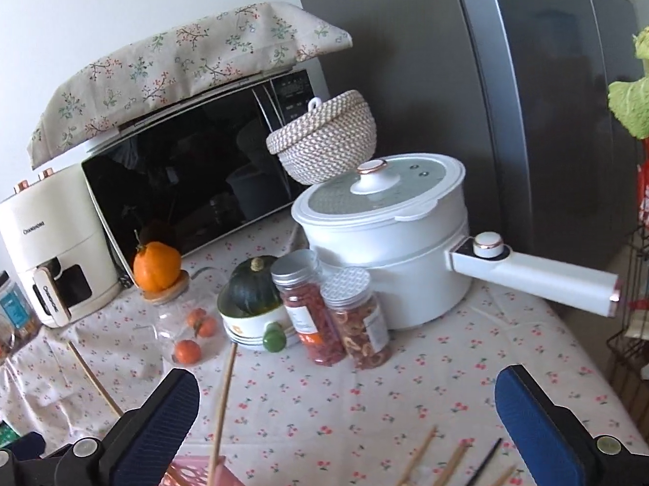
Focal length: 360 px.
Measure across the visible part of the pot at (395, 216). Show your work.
Actual span ≈ 20.4 cm
Edge pixels: (449, 156), (458, 301)
Span in the image = √((458 − 449)² + (301 − 156)²) = 145 px
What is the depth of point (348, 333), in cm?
41.4
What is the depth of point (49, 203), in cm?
49.0
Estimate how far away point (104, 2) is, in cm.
56.4
